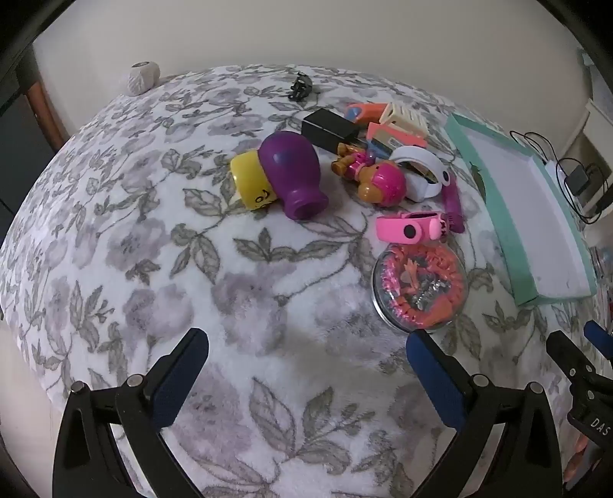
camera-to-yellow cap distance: 0.157 m
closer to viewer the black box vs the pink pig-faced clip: The pink pig-faced clip
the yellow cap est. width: 0.023 m
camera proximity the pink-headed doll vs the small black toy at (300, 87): The pink-headed doll
